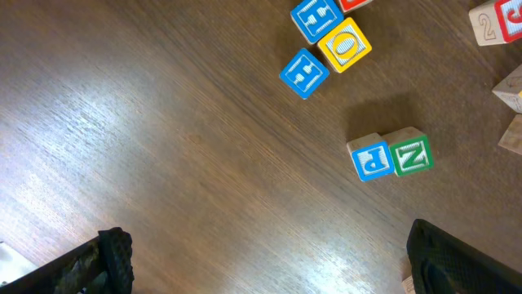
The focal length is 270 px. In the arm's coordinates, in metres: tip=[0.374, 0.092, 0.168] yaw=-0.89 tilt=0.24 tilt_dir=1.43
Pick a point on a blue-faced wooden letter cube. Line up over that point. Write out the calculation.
Blue-faced wooden letter cube: pixel (305, 73)
Where the gripper would land: (290, 132)
Offset right in the image ≈ 0.013 m
Offset up in the image ≈ 0.057 m
Image right, in the arm's axes = (cos(yaw), sin(yaw)) = (cos(-0.89), sin(-0.89)) = (0.629, -0.777)
Image up, in the arm's axes = (-sin(yaw), cos(yaw)) = (0.777, 0.629)
Move = offset right × image right + offset up × image up = 0.013 × (0.629, -0.777) + 0.057 × (0.777, 0.629) = (0.052, 0.026) m
Goal = tip + move = (0.374, 0.092) + (0.052, 0.026) = (0.426, 0.118) m
Distance to move = √(0.052² + 0.026²) = 0.058 m
Lined up before moving (within 0.02 m)? 0.058 ≥ 0.02, so no
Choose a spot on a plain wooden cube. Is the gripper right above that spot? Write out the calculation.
Plain wooden cube: pixel (508, 89)
Where the gripper would land: (290, 132)
Offset right in the image ≈ 0.171 m
Offset up in the image ≈ 0.047 m
Image right, in the arm's axes = (cos(yaw), sin(yaw)) = (cos(-0.89), sin(-0.89)) = (0.629, -0.777)
Image up, in the arm's axes = (-sin(yaw), cos(yaw)) = (0.777, 0.629)
Move = offset right × image right + offset up × image up = 0.171 × (0.629, -0.777) + 0.047 × (0.777, 0.629) = (0.144, -0.103) m
Goal = tip + move = (0.374, 0.092) + (0.144, -0.103) = (0.518, -0.011) m
Distance to move = √(0.144² + (-0.103)²) = 0.177 m
Lined up (within 0.02 m)? 0.177 ≥ 0.02, so no
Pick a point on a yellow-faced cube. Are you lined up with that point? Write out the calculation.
Yellow-faced cube: pixel (345, 45)
Where the gripper would land: (290, 132)
Offset right in the image ≈ 0.042 m
Offset up in the image ≈ 0.079 m
Image right, in the arm's axes = (cos(yaw), sin(yaw)) = (cos(-0.89), sin(-0.89)) = (0.629, -0.777)
Image up, in the arm's axes = (-sin(yaw), cos(yaw)) = (0.777, 0.629)
Move = offset right × image right + offset up × image up = 0.042 × (0.629, -0.777) + 0.079 × (0.777, 0.629) = (0.088, 0.017) m
Goal = tip + move = (0.374, 0.092) + (0.088, 0.017) = (0.462, 0.109) m
Distance to move = √(0.088² + 0.017²) = 0.090 m
Lined up (within 0.02 m)? 0.090 ≥ 0.02, so no
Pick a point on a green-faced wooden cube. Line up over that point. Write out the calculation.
Green-faced wooden cube: pixel (406, 141)
Where the gripper would land: (290, 132)
Offset right in the image ≈ 0.098 m
Offset up in the image ≈ 0.004 m
Image right, in the arm's axes = (cos(yaw), sin(yaw)) = (cos(-0.89), sin(-0.89)) = (0.629, -0.777)
Image up, in the arm's axes = (-sin(yaw), cos(yaw)) = (0.777, 0.629)
Move = offset right × image right + offset up × image up = 0.098 × (0.629, -0.777) + 0.004 × (0.777, 0.629) = (0.065, -0.074) m
Goal = tip + move = (0.374, 0.092) + (0.065, -0.074) = (0.439, 0.018) m
Distance to move = √(0.065² + (-0.074)²) = 0.098 m
Lined up before moving (within 0.02 m)? 0.098 ≥ 0.02, so no
